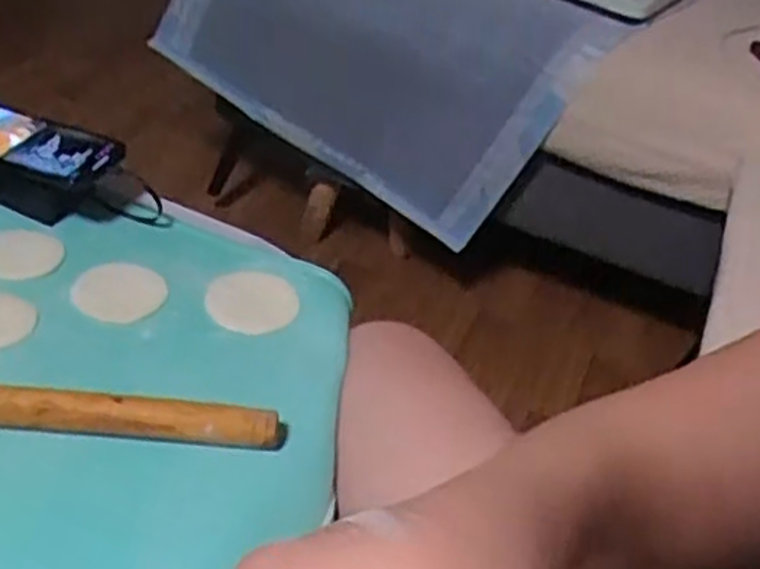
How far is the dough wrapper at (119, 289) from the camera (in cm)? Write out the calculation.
Edge pixels: (72, 286), (166, 300)
Actual span ≈ 7.5 cm
Span in pixels = √((166 - 72)² + (300 - 286)²) = 95 px
Focal length ≈ 850 px
Depth = focal length · actual span / span in pixels = 850 · 7.5 / 95 = 67.1 cm
